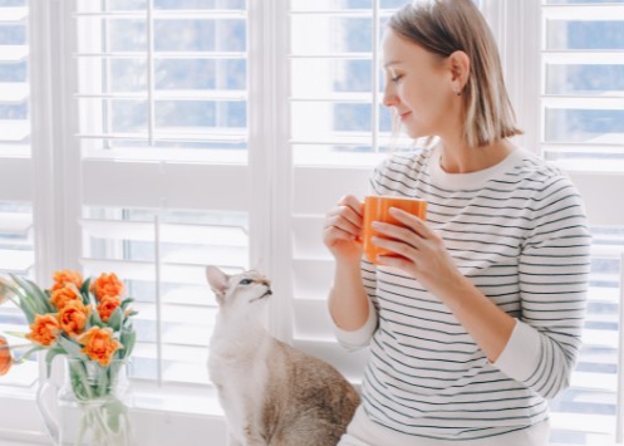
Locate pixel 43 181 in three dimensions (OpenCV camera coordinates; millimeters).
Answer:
(-533, -82, 2243)

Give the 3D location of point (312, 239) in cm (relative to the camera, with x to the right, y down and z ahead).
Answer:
(0, 3, 208)

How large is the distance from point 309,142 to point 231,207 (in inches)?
8.4

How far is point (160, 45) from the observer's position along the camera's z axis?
2187mm

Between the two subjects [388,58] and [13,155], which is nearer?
[388,58]

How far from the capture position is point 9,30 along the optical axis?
227 centimetres

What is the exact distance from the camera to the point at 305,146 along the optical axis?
2.10 metres

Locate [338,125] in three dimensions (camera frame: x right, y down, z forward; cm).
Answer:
(5, -18, 209)

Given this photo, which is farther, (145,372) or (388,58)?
(145,372)

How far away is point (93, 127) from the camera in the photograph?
2250mm

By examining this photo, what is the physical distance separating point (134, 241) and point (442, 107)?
0.79 m

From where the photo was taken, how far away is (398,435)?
1773 millimetres

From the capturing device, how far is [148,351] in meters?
2.18

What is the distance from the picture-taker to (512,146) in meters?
1.78

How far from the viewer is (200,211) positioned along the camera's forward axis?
7.08 feet

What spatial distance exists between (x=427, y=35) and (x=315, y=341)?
2.10 ft

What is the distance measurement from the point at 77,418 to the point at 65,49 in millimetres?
710

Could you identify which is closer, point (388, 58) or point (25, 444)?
point (388, 58)

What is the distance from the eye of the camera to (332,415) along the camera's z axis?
1.99 metres

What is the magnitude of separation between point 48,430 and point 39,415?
0.18 meters

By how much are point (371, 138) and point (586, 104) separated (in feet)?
1.25
